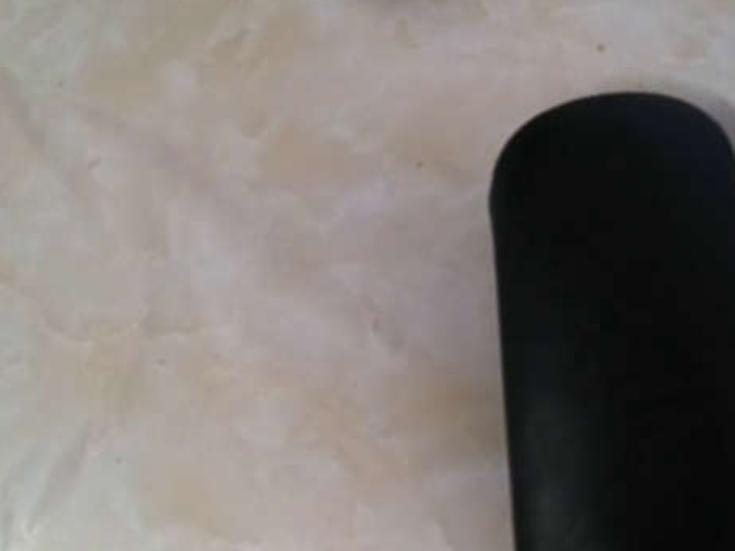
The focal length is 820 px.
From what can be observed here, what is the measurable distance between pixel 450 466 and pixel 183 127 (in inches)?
5.17

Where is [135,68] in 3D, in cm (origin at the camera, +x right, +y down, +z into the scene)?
(-7.7, -6.8, 26.1)

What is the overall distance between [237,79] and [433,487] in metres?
0.137

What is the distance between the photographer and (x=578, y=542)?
162 millimetres

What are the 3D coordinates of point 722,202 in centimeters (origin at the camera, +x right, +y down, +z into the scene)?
(8.0, -1.6, 17.3)

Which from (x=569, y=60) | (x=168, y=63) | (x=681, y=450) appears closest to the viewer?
(x=681, y=450)

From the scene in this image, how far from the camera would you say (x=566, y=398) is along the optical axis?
0.171 m

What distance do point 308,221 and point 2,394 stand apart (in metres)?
0.107

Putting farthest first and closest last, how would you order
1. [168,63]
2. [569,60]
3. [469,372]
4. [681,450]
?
[168,63]
[569,60]
[469,372]
[681,450]

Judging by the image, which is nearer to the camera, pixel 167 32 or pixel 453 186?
pixel 453 186

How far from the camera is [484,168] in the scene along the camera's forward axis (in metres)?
0.224

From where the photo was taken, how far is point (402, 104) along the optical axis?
23.5cm

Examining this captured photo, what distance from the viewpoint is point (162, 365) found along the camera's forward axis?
0.227 metres

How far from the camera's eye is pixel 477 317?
0.212m

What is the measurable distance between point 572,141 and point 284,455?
108mm

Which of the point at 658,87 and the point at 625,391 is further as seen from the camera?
the point at 658,87

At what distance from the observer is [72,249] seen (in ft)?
0.805

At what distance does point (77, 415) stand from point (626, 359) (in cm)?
15.3

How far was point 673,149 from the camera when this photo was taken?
180 millimetres

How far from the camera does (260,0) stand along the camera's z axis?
0.258 metres

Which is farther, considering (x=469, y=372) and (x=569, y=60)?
(x=569, y=60)

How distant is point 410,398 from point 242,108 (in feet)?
0.339

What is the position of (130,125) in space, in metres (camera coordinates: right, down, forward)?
(-0.076, -0.048, 0.254)
